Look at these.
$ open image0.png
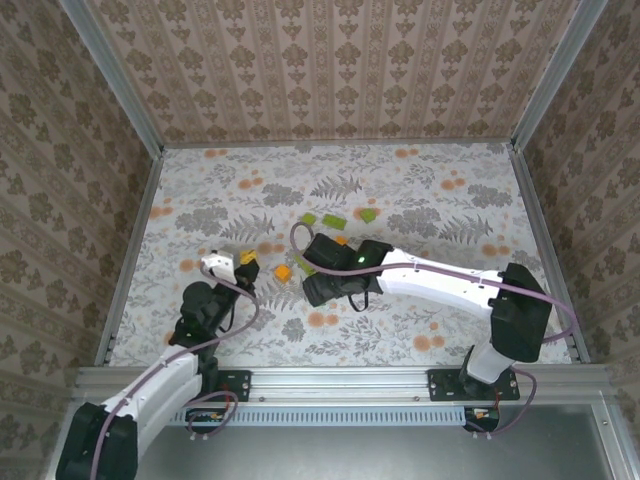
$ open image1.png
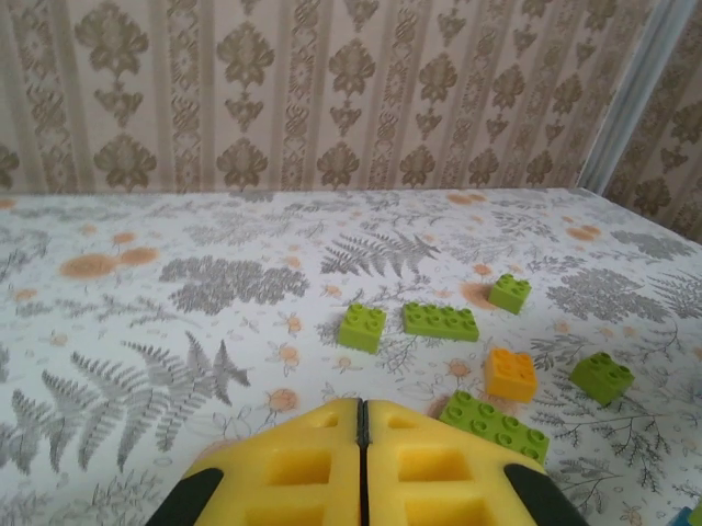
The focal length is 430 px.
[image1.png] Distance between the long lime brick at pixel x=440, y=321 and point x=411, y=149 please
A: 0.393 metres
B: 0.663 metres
A

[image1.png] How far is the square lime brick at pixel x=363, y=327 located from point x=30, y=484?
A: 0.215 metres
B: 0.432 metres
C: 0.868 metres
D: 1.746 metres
A

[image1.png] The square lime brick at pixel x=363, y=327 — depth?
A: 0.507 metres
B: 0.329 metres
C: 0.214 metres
B

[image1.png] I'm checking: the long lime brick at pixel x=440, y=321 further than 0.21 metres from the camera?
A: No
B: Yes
B

